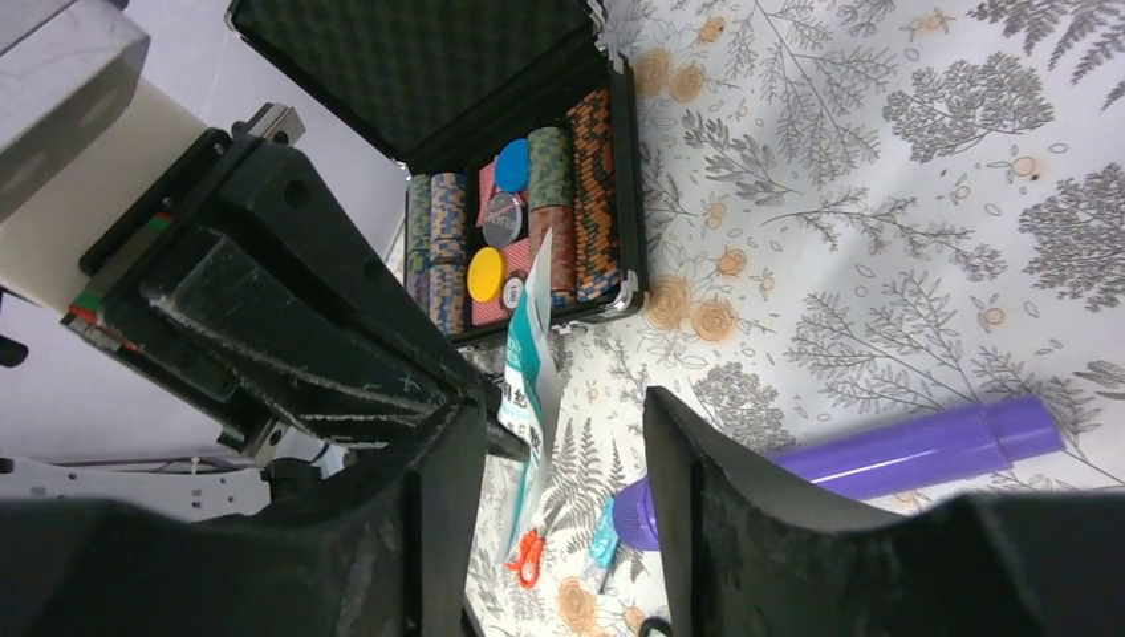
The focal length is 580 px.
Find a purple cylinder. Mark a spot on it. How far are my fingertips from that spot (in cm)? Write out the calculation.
Where the fingertips would meet: at (564, 395), depth ≈ 14.9 cm
Purple cylinder: at (962, 443), depth ≈ 25.0 cm
Forward = object depth − fingertip depth = 25.0 − 14.9 = 10.1 cm
Right of the fingertips ≈ 17.4 cm
Down from the fingertips ≈ 3.4 cm
Total distance = √(forward² + right² + down²) = √(10.1² + 17.4² + 3.4²) = 20.4 cm
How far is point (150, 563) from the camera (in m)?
0.035
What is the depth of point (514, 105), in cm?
49.5
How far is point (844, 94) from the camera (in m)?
0.334
